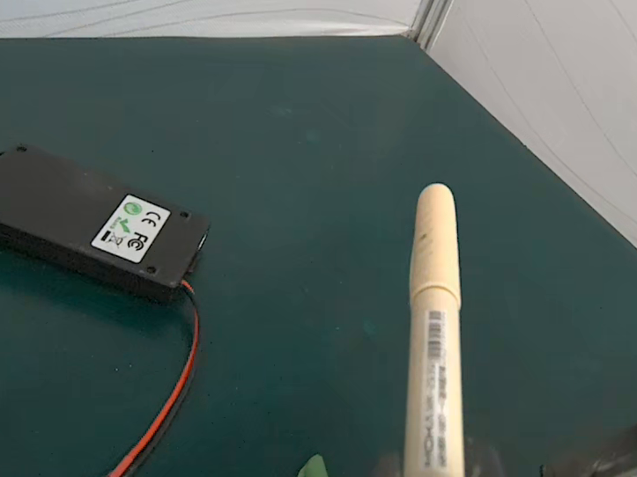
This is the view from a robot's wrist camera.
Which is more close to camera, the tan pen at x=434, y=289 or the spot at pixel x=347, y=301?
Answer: The tan pen at x=434, y=289.
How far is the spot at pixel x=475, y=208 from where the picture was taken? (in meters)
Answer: 0.608 m.
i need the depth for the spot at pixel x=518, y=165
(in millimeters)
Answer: 697 mm.
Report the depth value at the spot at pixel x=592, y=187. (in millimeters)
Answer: 734 mm.
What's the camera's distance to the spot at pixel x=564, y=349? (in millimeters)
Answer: 506 mm.
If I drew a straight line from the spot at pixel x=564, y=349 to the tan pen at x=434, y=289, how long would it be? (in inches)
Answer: 16.3 in.
